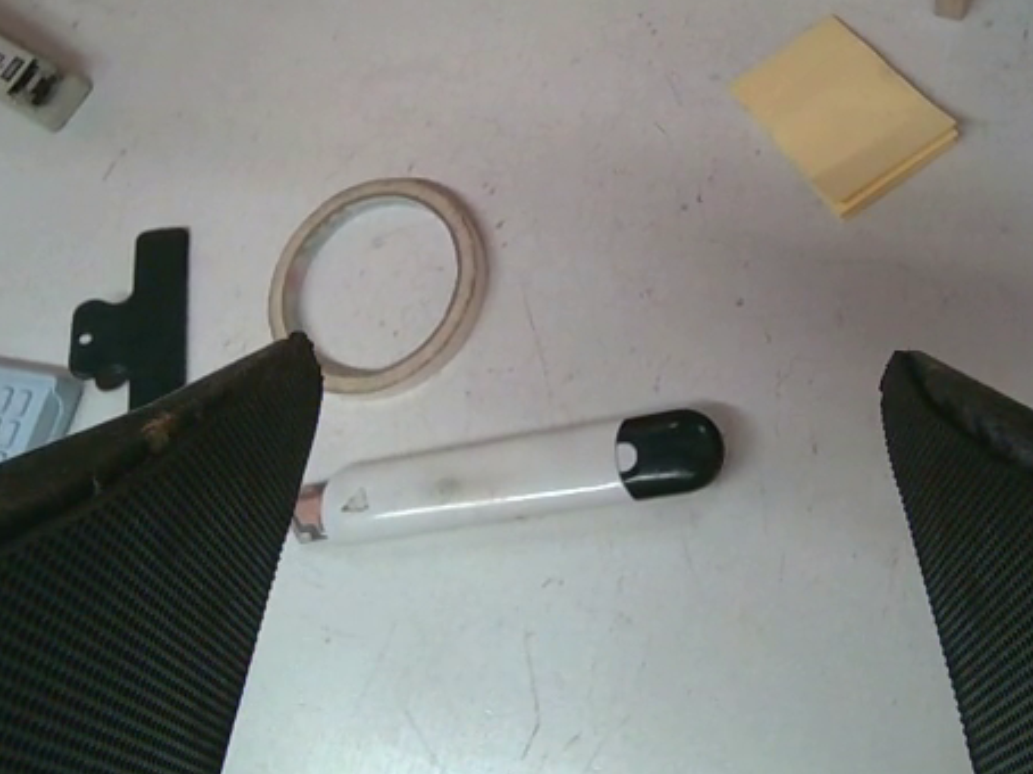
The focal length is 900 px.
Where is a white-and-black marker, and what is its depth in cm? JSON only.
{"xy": [649, 456], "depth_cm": 29.3}
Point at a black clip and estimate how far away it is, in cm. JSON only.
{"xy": [135, 340], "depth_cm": 37.9}
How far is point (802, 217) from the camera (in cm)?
33.0
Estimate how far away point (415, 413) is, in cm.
34.3
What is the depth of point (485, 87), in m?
0.394
